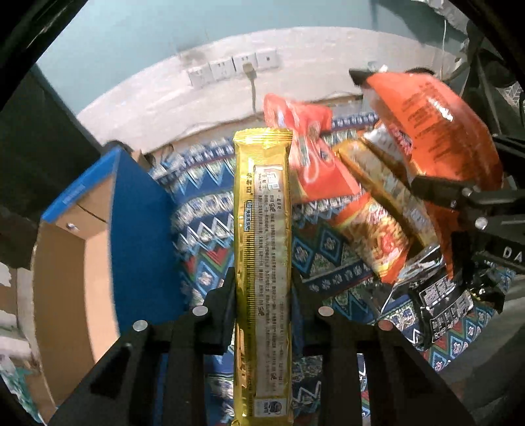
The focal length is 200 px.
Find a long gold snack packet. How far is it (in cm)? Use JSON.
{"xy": [263, 249], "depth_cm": 10.7}
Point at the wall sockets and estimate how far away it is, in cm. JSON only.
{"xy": [234, 68], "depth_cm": 58.7}
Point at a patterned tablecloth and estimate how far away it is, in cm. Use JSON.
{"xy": [210, 203], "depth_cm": 24.1}
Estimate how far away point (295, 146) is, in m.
0.223
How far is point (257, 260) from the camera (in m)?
0.105
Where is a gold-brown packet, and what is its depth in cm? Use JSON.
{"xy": [381, 187], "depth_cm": 21.6}
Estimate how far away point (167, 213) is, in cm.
24.4
